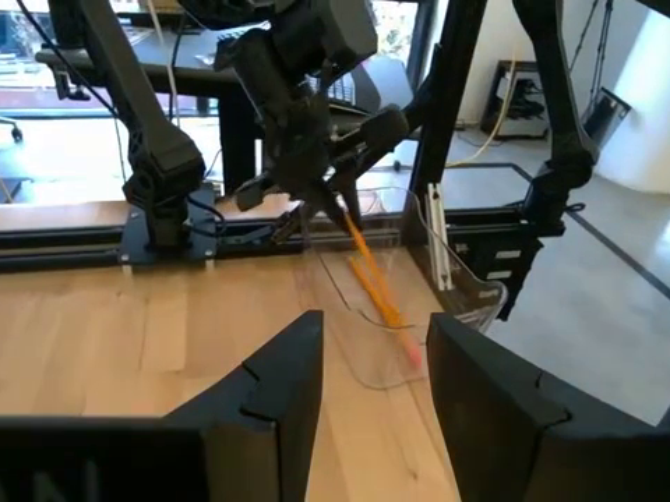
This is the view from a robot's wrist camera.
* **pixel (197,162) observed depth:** 574 mm.
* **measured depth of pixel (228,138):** 956 mm.
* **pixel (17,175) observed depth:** 2280 mm.
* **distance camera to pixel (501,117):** 3338 mm.
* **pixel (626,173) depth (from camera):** 2939 mm.
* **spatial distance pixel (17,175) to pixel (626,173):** 3584 mm.
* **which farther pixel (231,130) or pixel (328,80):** Pixel (231,130).
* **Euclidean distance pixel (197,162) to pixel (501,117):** 3224 mm.
